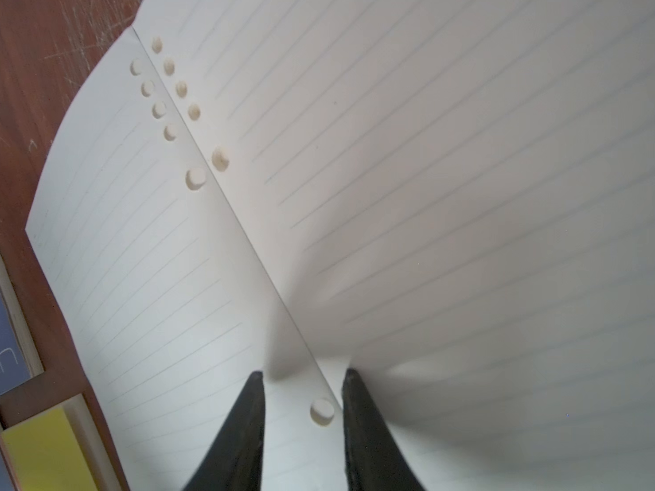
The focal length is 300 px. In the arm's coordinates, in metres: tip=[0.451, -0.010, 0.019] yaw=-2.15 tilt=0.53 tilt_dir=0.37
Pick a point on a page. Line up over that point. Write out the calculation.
Page: pixel (174, 310)
Spot straight below the gripper: (319, 380)
Offset right in the picture: about -0.062 m
Offset up in the picture: about 0.012 m
Picture right, in the arm's axes = (cos(yaw), sin(yaw)) = (cos(-2.15), sin(-2.15)) = (-0.547, -0.837)
Picture up, in the arm's axes = (-sin(yaw), cos(yaw)) = (0.837, -0.547)
Move = offset right * picture right + offset up * picture up = -0.062 * (-0.547, -0.837) + 0.012 * (0.837, -0.547) = (0.044, 0.045) m
Target = tip + move = (0.451, -0.010) + (0.044, 0.045) = (0.495, 0.035) m
Distance to move = sqrt(0.044^2 + 0.045^2) = 0.063 m
Lined up before moving (within 0.02 m)? 0.063 >= 0.02, so no
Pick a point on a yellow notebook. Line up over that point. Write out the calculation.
Yellow notebook: pixel (52, 445)
Spot straight below the gripper: (319, 380)
Offset right in the picture: about -0.192 m
Offset up in the picture: about -0.106 m
Picture right, in the arm's axes = (cos(yaw), sin(yaw)) = (cos(-2.15), sin(-2.15)) = (-0.547, -0.837)
Picture up, in the arm's axes = (-sin(yaw), cos(yaw)) = (0.837, -0.547)
Move = offset right * picture right + offset up * picture up = -0.192 * (-0.547, -0.837) + (-0.106) * (0.837, -0.547) = (0.016, 0.219) m
Target = tip + move = (0.451, -0.010) + (0.016, 0.219) = (0.467, 0.209) m
Distance to move = sqrt(0.016^2 + 0.219^2) = 0.220 m
Lined up before moving (within 0.02 m)? 0.220 >= 0.02, so no
